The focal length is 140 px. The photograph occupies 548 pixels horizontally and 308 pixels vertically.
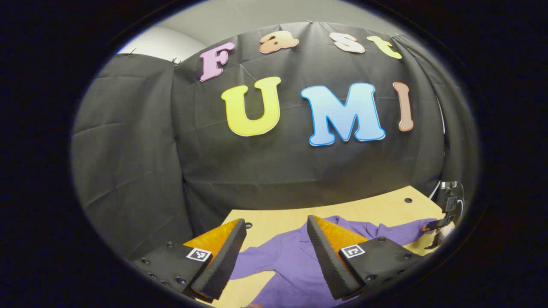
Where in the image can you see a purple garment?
[295, 265]

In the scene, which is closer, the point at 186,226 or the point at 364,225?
the point at 364,225

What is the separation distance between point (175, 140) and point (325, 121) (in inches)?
40.43

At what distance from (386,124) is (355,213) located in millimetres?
547

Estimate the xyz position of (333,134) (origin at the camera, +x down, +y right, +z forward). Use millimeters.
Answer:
(-125, 283, 599)

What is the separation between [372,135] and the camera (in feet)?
1.780

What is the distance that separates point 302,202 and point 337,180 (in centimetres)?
23.3

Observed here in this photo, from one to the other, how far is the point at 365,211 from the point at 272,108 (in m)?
0.768

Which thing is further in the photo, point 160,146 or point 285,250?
point 160,146

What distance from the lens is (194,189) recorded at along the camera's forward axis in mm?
864

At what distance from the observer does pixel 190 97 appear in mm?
759

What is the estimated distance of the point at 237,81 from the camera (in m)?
0.683

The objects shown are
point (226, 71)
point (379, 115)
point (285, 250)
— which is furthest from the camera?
point (226, 71)

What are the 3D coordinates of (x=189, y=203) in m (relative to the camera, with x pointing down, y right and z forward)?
(0.417, -0.677, 0.894)

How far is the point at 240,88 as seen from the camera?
0.669m

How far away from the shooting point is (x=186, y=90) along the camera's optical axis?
755 millimetres

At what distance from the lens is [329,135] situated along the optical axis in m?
0.602

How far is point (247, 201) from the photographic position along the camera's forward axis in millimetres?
781
